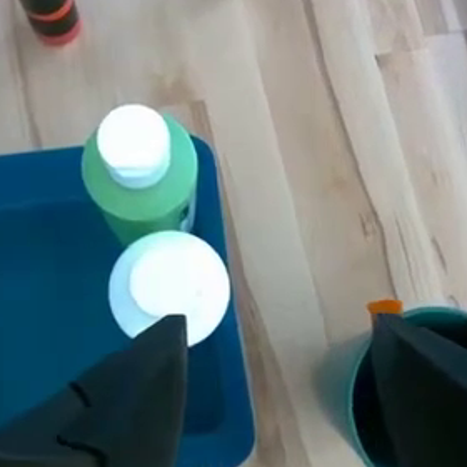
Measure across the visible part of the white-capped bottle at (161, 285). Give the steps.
Physical size ~ 5.1 cm
Opposite edges: (109, 278), (231, 295)
Apparent size = sqrt((231 - 109)**2 + (295 - 278)**2) = 123 px
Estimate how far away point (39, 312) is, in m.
0.350
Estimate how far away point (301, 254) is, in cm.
37.2
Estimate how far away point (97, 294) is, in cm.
35.5
